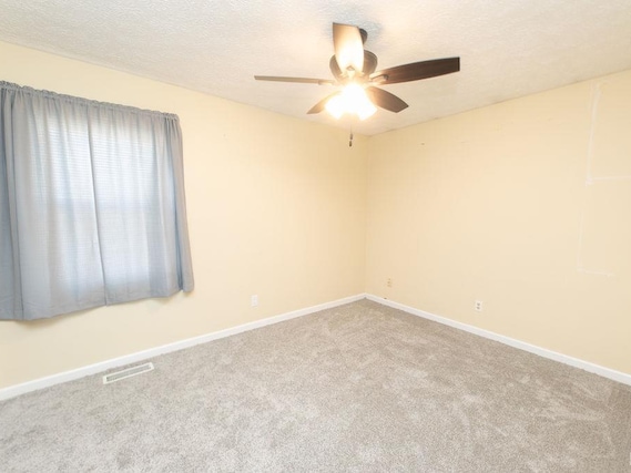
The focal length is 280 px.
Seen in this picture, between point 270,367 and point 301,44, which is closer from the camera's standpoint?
point 301,44

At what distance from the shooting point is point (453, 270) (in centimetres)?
311

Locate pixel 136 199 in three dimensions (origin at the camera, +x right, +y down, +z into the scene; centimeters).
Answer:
(-144, -30, 236)

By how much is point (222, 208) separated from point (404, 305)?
252 centimetres

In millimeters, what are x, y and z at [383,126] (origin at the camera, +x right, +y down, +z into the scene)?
(854, -1366, 3476)

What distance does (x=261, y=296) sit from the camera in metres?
3.18

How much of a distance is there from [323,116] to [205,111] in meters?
1.24

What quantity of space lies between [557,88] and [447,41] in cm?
131

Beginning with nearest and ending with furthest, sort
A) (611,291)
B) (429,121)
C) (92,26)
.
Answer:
(92,26)
(611,291)
(429,121)

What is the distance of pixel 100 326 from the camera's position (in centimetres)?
233

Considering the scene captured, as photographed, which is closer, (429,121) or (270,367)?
(270,367)

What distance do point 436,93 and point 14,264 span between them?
135 inches

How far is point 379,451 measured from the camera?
1.55 meters

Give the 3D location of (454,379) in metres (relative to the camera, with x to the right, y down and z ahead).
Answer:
(1.09, 1.12, 2.16)

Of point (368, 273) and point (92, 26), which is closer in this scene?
point (92, 26)

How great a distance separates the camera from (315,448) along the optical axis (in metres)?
1.58

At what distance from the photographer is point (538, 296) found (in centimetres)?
248

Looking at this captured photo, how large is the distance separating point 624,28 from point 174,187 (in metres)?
3.23

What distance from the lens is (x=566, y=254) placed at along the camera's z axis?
2.29m

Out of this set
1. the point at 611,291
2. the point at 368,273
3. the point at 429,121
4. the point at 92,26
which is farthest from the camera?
the point at 368,273

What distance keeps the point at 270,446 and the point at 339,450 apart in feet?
1.28

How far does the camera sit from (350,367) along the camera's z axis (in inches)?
92.9

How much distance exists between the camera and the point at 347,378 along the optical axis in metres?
2.21
